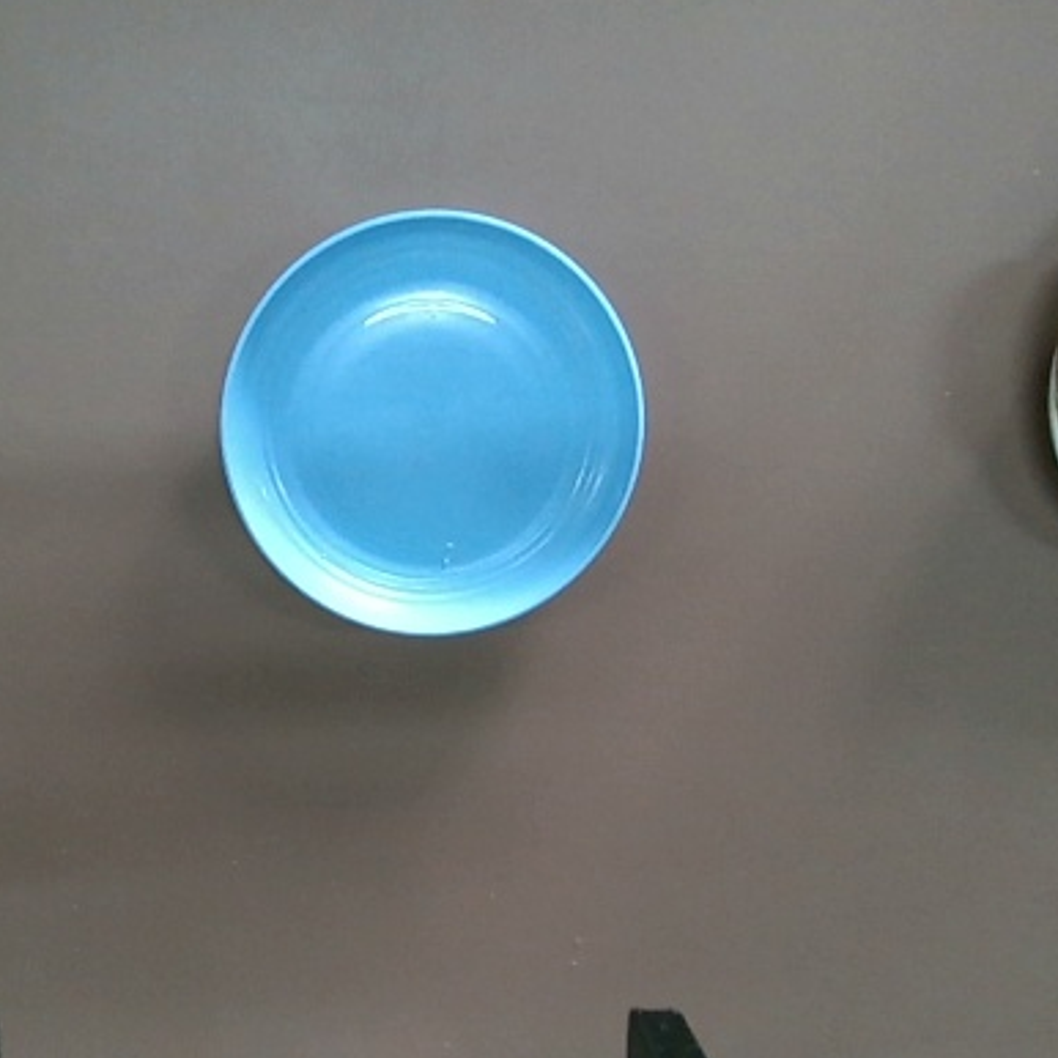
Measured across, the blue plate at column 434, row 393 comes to 19.6 centimeters.
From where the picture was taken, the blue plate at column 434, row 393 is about 51.0 centimeters away.
